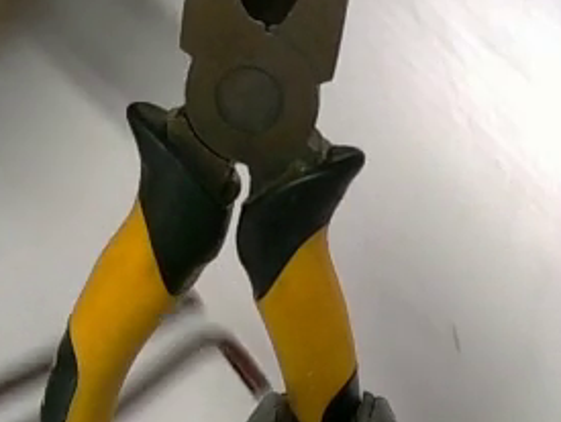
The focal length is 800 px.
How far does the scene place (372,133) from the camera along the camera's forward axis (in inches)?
12.83

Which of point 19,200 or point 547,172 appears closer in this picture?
point 547,172

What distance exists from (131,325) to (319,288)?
3.0 cm

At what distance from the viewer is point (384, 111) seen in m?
0.325

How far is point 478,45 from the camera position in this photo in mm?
314

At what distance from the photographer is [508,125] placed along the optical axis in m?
0.309

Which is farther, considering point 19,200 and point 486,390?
point 19,200

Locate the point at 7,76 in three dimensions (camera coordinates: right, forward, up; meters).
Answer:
(-0.120, 0.378, 0.058)

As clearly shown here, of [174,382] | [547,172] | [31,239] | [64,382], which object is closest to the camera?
[64,382]

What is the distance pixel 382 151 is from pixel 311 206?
0.208 metres

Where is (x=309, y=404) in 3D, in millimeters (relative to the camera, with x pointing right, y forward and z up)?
(5, 132, -33)

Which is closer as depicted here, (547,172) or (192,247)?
(192,247)

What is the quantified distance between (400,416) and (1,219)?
201 mm

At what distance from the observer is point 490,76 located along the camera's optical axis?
12.28 inches

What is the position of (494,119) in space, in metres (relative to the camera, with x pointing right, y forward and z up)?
(0.083, 0.311, 0.035)

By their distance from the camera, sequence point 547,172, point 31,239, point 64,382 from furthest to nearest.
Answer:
point 31,239 > point 547,172 > point 64,382

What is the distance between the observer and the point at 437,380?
315 millimetres

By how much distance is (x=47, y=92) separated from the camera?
0.372 metres

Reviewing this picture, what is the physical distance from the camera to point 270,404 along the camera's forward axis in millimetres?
136

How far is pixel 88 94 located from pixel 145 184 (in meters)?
0.257

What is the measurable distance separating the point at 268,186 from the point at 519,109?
0.214m

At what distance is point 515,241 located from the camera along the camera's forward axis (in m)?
0.307
